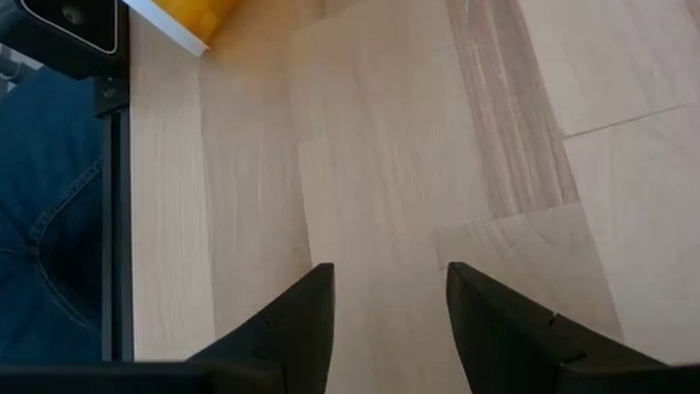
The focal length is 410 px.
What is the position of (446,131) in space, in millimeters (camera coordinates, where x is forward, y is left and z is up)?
(146, -35, 23)

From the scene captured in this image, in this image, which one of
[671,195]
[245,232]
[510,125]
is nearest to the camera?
[671,195]

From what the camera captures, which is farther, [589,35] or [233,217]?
[233,217]

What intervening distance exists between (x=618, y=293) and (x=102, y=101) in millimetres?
244

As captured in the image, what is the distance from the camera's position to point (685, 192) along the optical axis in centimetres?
11.6

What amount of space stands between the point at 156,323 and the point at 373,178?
0.377 feet

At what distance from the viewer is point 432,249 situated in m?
0.14

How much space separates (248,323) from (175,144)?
0.15 m

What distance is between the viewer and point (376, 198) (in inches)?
5.89

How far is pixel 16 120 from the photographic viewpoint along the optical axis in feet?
1.34

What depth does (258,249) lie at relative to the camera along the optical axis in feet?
0.54

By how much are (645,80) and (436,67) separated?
6.7cm

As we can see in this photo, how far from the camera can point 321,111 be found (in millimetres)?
166

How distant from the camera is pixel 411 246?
141 millimetres

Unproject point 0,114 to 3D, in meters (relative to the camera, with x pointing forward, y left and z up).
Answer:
(0.417, 0.362, 0.086)

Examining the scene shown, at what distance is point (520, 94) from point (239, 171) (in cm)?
11.5

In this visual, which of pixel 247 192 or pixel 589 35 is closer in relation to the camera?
pixel 589 35

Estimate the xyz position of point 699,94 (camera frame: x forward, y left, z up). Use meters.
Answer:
(0.120, -0.104, 0.031)

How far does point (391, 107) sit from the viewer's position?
0.15 metres

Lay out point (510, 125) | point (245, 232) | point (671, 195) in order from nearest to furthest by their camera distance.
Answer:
point (671, 195), point (510, 125), point (245, 232)

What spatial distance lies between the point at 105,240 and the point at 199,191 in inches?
2.32

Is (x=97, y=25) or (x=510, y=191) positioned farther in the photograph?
(x=97, y=25)

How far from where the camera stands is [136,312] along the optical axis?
180mm
